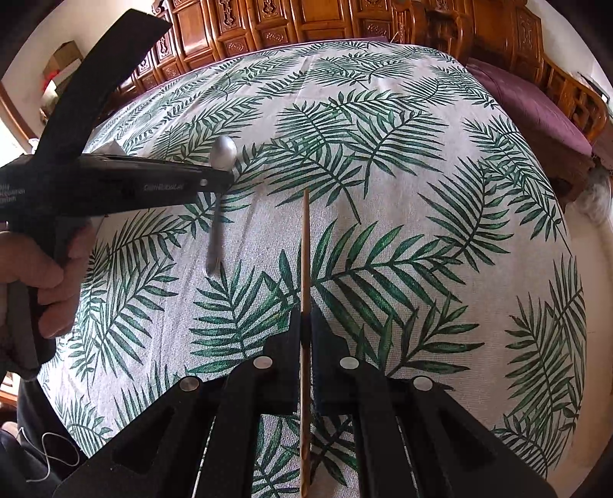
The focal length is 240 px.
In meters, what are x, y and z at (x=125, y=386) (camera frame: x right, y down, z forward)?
(-0.143, 0.102, 0.126)

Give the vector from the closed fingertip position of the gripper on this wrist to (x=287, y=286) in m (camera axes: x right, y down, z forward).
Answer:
(-0.012, -0.020, 0.013)

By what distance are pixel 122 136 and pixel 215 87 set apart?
0.830 feet

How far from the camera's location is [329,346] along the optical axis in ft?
0.297

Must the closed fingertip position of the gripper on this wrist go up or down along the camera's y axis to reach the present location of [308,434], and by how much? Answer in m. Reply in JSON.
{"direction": "down", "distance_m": 0.051}

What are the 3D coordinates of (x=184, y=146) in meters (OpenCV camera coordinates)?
(-0.152, -0.142, 0.246)

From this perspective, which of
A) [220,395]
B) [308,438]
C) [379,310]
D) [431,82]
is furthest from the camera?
[431,82]

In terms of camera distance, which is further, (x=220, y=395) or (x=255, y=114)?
(x=255, y=114)

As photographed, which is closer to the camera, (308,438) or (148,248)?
(308,438)

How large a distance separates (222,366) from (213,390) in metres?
0.062

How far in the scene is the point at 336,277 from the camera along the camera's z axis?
0.139m

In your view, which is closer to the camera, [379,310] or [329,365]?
[329,365]

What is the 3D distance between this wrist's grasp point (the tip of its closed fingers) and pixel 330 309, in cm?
1.6

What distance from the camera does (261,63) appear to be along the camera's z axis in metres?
0.358

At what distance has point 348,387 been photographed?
71 millimetres

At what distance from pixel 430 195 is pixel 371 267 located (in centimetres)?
7.5

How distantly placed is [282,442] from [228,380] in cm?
7.1

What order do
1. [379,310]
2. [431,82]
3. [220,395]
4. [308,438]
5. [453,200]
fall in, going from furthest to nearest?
[431,82] > [453,200] > [379,310] > [308,438] > [220,395]

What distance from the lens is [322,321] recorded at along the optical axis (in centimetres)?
10.8

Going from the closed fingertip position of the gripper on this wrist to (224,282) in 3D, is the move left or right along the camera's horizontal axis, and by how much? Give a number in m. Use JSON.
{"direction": "left", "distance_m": 0.055}

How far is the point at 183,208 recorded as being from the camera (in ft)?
0.629

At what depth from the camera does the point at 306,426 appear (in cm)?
9.5

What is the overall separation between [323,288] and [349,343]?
0.035 m

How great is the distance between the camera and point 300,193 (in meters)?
0.172

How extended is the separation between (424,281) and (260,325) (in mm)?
100

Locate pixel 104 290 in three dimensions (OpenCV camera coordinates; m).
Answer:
(-0.200, 0.032, 0.171)

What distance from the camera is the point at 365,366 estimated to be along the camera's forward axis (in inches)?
3.06
